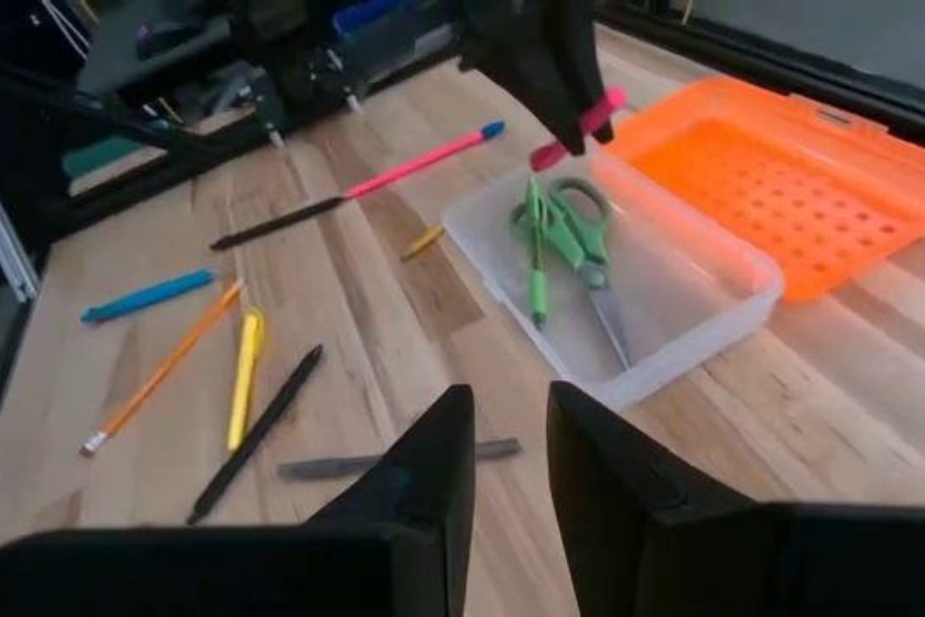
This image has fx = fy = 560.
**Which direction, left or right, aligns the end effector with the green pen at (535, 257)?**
For the green pen at (535, 257), it's right.

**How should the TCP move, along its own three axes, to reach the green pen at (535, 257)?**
It's 4.8 cm right, 4.9 cm down and 29.1 cm forward in the gripper's frame.

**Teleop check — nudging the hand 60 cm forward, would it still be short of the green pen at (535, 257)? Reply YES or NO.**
NO.

